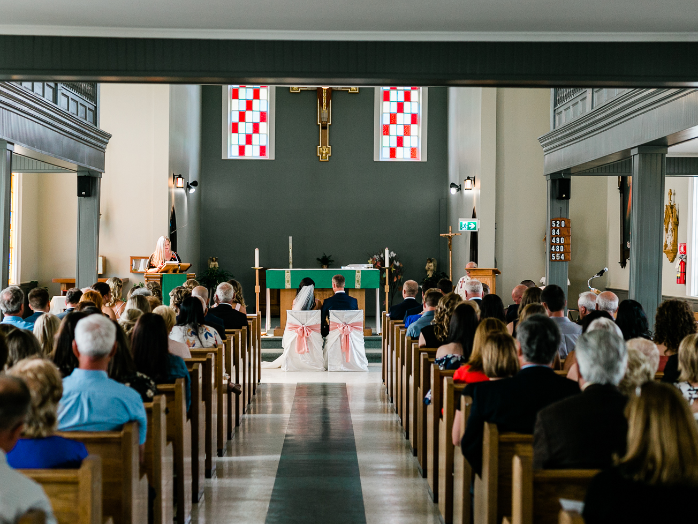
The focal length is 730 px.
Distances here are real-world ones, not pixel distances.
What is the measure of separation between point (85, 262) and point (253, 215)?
20.8 ft

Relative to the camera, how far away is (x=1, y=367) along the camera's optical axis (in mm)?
2968

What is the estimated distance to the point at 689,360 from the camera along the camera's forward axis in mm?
3140

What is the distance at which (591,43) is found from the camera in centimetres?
505

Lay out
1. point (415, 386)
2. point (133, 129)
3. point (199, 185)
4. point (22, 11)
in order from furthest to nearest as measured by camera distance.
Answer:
point (199, 185)
point (133, 129)
point (415, 386)
point (22, 11)

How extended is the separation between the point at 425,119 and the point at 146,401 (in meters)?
14.2

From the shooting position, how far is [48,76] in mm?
4985

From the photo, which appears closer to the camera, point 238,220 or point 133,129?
point 133,129

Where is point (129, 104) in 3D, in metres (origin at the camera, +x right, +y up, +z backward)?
(-4.08, 2.91, -13.41)

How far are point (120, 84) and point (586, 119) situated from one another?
879 centimetres

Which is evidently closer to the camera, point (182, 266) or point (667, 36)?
point (667, 36)

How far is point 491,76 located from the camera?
506cm

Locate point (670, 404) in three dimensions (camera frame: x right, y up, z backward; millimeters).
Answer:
(809, -358, -1864)

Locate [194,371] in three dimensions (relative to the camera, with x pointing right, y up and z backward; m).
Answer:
(-0.90, -0.64, -4.23)

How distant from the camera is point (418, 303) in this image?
305 inches

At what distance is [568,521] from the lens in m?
1.86

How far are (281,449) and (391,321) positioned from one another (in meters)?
2.89

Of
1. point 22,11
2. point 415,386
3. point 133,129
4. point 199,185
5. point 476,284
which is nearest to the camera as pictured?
point 22,11

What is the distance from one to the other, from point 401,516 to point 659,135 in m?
4.83

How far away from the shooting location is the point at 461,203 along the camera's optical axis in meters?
15.3

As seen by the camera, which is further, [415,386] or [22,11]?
[415,386]

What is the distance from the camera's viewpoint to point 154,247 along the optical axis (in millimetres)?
13327

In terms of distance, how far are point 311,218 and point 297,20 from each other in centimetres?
1198
